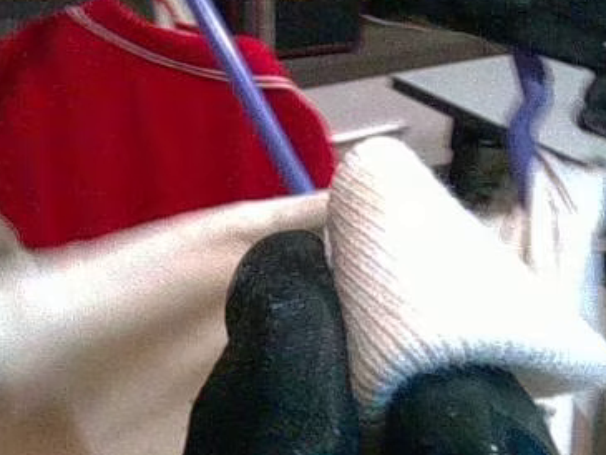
(1) At what distance from the camera does the surface at column 397, row 158 appear? I need it in cm. Answer in a sentence.
Solution: That's 8.5 cm.
(2) How long would a straight line from the surface at column 402, row 366 to the surface at column 397, row 158 be? I need it in cm. Tell me briefly.
Solution: Close to 3.1 cm.
(3) Depth reading at the surface at column 449, row 344? I need it in cm. Tell me briefly.
Solution: Roughly 6.3 cm from the viewpoint.
(4) Need depth of the surface at column 402, row 435 from the camera. I need it in cm. Tell me briefly.
Solution: Roughly 6.1 cm from the viewpoint.
(5) Measure the straight-line distance from the surface at column 276, row 347 to the surface at column 449, row 95. I need it in cm. Tell me briefly.
Solution: Straight line: 60.8 cm.
(6) From where this photo was taken, how far away is the surface at column 434, row 339? I need it in cm. Tell me briefly.
Solution: Approximately 6.3 cm.
